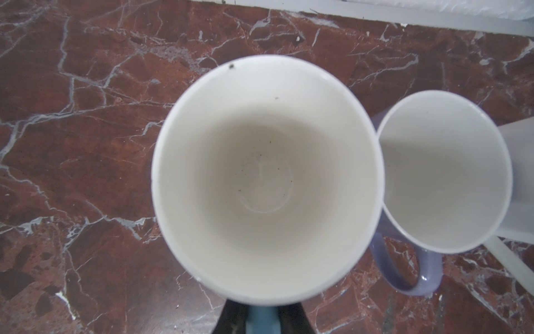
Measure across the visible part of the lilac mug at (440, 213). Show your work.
Real size ≈ 11.1 cm
Edges: (439, 285), (443, 91)
Size in the image = √((443 − 439)² + (285 − 91)²) = 194 px
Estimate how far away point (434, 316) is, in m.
0.19
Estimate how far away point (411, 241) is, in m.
0.10
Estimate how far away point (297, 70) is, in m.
0.07
